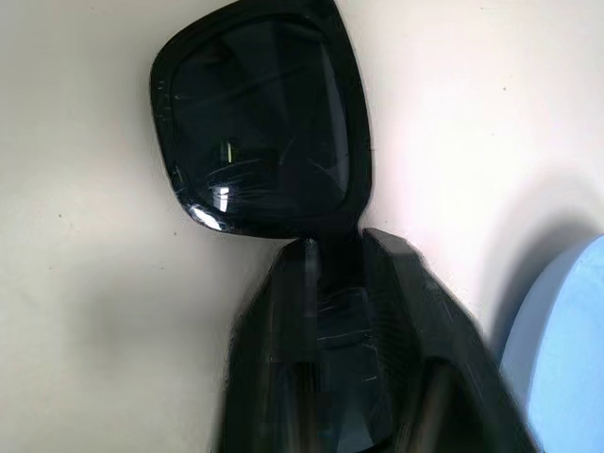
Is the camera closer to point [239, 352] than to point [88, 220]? yes
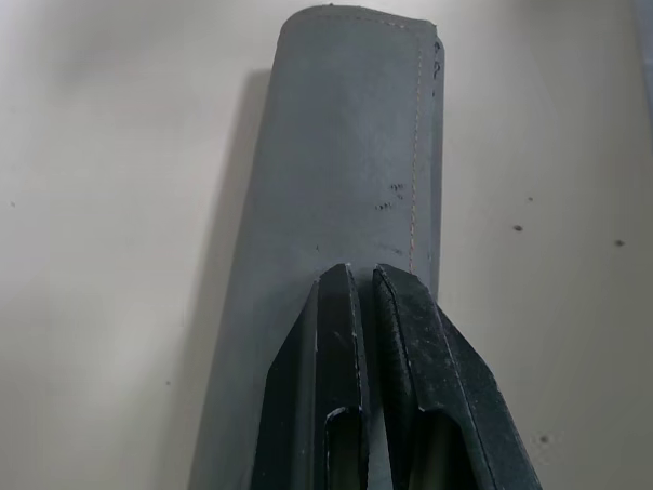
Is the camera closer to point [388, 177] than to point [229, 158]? yes
